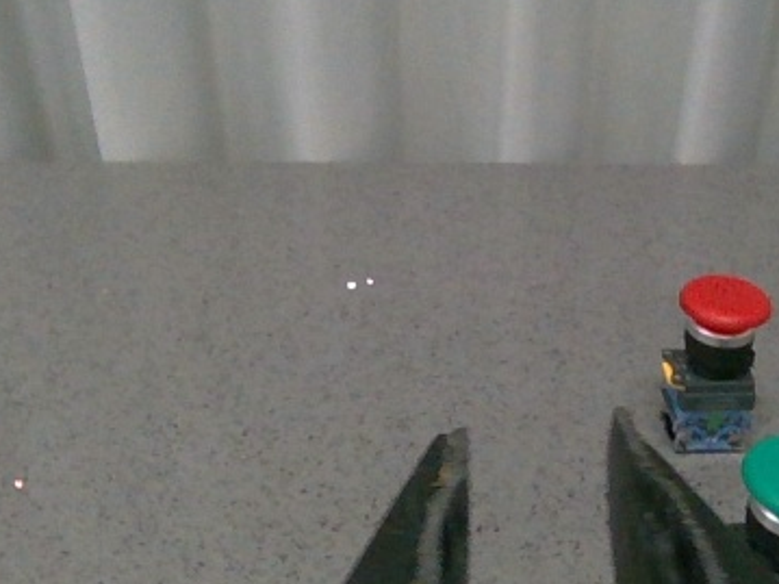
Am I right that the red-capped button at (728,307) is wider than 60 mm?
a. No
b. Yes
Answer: a
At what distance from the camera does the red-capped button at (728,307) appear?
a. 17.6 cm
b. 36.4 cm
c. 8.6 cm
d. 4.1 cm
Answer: b
